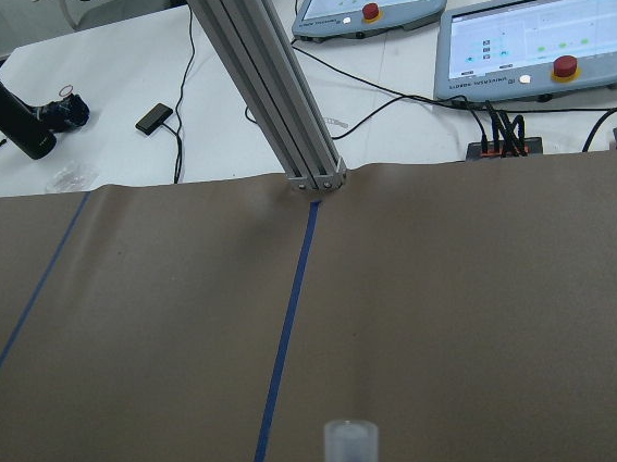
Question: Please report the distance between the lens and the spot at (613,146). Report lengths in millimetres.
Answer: roughly 621 millimetres

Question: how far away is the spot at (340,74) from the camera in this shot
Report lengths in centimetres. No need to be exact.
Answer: roughly 91 centimetres

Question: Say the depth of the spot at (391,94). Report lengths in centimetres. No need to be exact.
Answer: roughly 83 centimetres

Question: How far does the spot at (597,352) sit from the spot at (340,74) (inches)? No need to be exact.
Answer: roughly 26 inches

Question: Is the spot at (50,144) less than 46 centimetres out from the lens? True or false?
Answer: false

